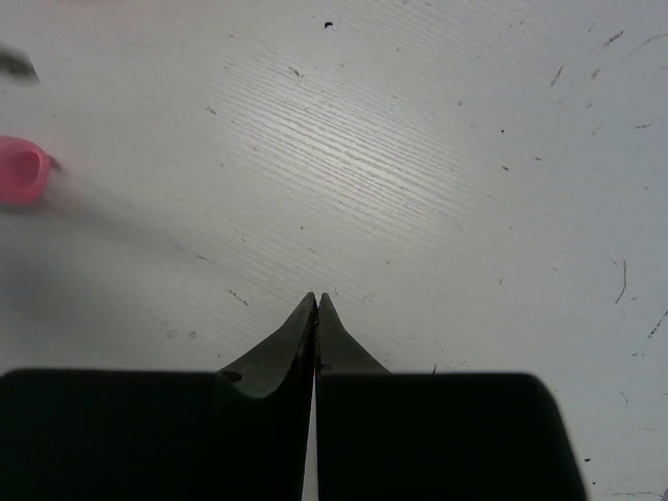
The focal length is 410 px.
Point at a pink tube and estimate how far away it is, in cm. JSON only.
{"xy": [24, 161], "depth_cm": 25.0}
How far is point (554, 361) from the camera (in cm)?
26.7
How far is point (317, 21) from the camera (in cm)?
26.8
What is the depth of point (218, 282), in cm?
27.3
